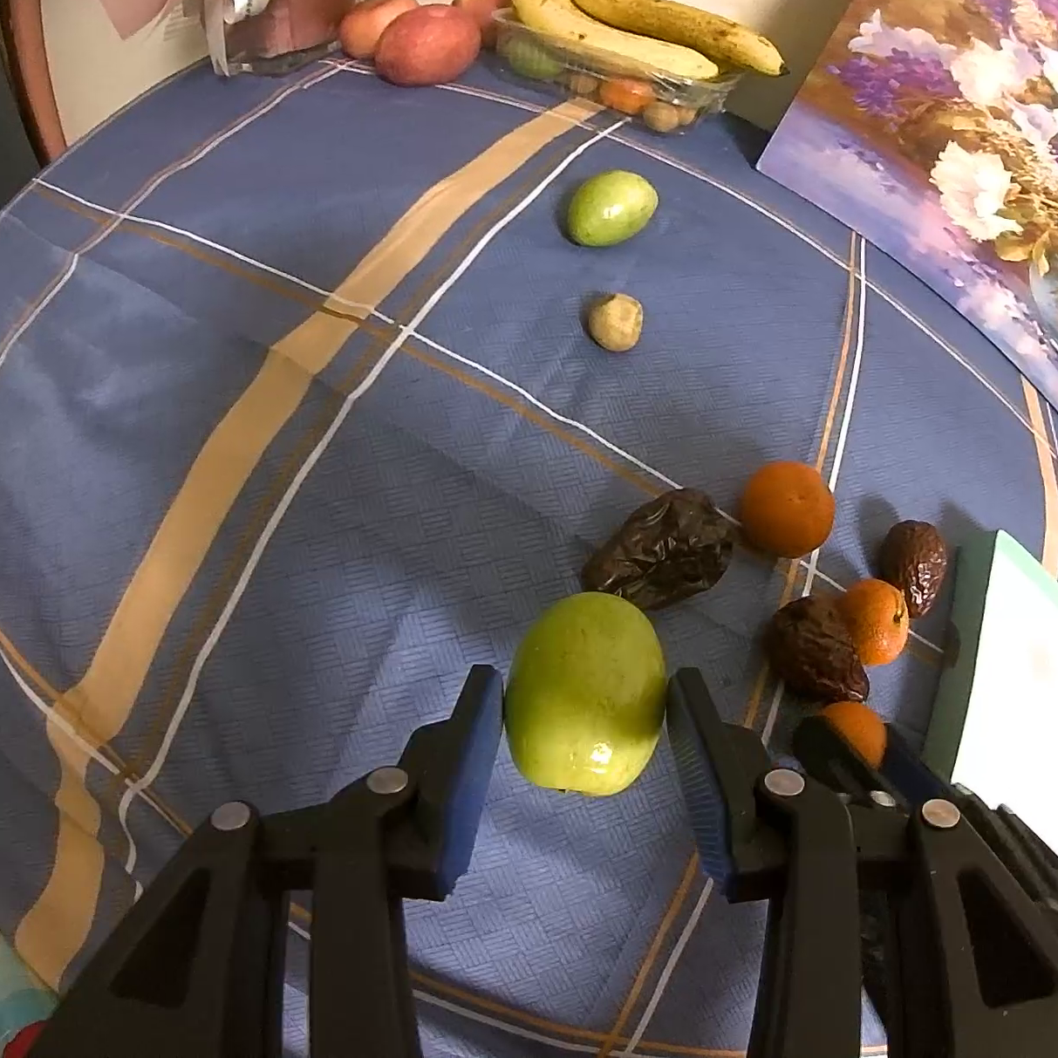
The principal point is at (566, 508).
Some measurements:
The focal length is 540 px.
Where is the tan nut located with respect to the camera? Answer as x, y, z in mm, with axes x right, y up, z backward.

(16, 89, -209)

